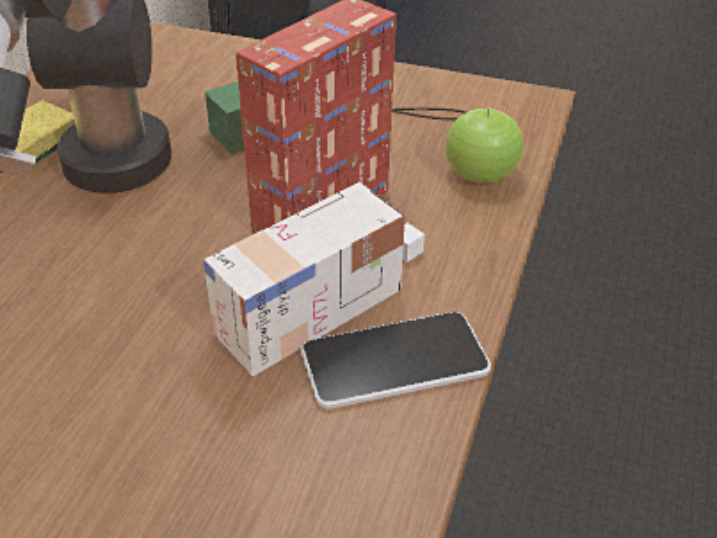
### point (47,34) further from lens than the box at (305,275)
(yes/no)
Yes

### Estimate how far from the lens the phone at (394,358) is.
73.2 cm

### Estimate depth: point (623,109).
226.3 cm

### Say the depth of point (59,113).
98.0 cm

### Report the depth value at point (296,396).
71.0 cm

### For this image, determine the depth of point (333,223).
73.1 cm

